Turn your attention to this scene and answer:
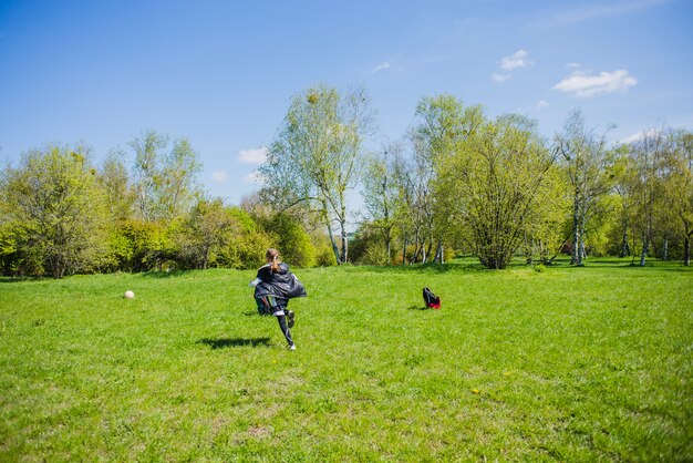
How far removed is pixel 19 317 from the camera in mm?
12727

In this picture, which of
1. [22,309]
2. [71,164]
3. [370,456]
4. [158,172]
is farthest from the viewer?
[158,172]

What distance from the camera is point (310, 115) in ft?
122

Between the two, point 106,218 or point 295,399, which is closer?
point 295,399

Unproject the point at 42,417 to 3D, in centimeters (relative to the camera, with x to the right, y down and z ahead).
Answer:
(-501, 306, 598)

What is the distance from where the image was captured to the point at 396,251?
57969 mm

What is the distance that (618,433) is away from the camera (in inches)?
204

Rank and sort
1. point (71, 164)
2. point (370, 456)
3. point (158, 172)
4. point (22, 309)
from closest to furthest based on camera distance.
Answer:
point (370, 456)
point (22, 309)
point (71, 164)
point (158, 172)

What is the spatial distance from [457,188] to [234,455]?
88.5 feet

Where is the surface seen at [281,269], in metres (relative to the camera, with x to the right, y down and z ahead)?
(-1.69, 1.00, 9.48)

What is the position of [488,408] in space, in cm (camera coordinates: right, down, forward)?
(240, 298, 612)

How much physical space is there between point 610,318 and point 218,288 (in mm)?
17060

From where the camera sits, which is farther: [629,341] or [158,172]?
[158,172]

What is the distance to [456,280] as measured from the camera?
71.4ft

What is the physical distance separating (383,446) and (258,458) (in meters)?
1.73

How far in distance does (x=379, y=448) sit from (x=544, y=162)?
28.7 meters

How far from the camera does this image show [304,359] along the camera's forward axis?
8469mm

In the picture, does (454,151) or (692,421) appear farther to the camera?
(454,151)

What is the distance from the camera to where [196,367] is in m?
8.10

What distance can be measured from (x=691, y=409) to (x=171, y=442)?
7.94 meters

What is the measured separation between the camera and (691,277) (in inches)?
891

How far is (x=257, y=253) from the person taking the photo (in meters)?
34.4

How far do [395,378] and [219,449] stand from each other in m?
3.56
